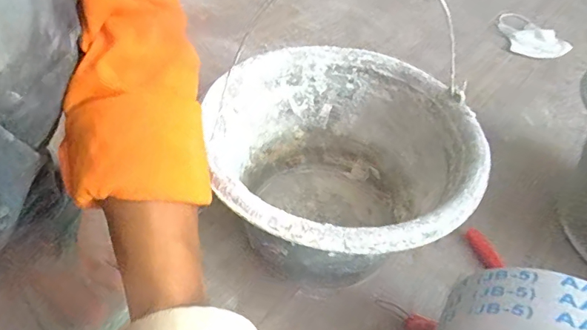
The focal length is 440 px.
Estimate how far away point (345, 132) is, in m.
0.359
